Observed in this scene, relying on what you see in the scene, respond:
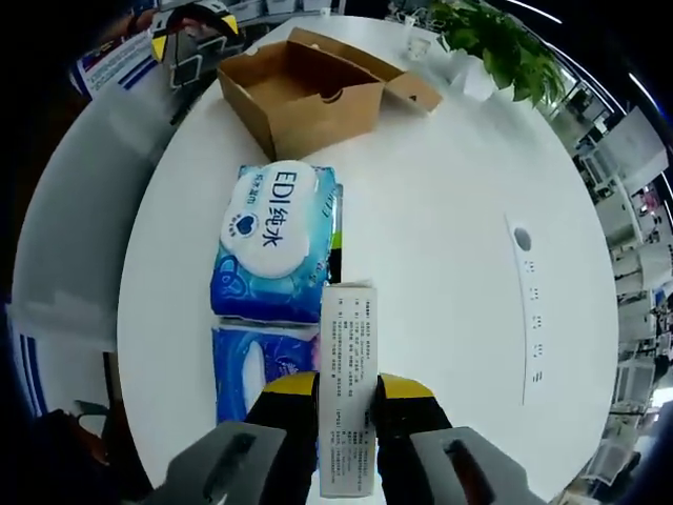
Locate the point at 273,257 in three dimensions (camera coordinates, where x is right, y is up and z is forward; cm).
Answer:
(-5.2, 1.0, 14.9)

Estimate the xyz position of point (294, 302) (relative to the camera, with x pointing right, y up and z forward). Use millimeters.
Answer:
(-39, -23, 160)

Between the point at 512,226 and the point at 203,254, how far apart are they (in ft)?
1.379

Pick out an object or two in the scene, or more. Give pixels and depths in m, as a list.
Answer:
- white table (442, 242): 0.244 m

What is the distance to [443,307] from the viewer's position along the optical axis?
223mm

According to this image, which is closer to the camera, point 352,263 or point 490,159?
point 352,263

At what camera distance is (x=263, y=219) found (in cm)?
15.6

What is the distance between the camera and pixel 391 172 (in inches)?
10.38

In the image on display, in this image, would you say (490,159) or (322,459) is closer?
(322,459)

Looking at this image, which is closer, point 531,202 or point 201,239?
point 201,239

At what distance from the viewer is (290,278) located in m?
0.154

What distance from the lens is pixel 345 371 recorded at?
91 mm

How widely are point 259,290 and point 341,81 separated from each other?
325mm

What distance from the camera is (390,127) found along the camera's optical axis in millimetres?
291

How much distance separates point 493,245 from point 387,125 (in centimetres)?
24.0

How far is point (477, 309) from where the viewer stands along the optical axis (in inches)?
8.91

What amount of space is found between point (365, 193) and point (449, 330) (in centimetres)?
18.3

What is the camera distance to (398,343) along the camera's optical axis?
8.20 inches
